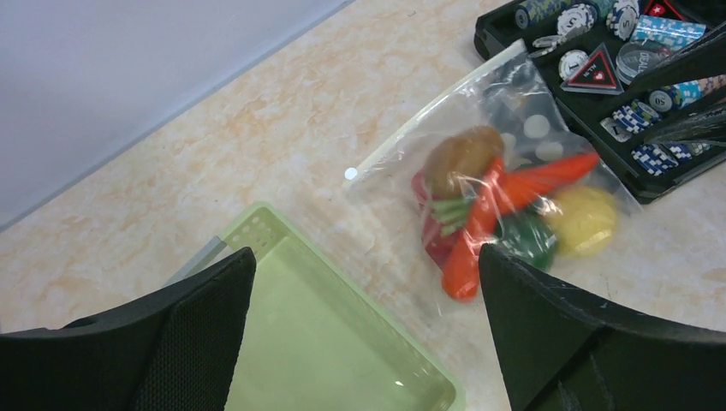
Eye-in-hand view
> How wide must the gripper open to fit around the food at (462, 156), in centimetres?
Close to 5.4 centimetres.
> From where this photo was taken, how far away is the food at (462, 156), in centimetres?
About 36.8 centimetres from the camera.
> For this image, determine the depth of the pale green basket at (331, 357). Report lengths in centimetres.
It's roughly 40.9 centimetres from the lens.
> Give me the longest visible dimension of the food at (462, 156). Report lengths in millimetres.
It's 93 millimetres long.
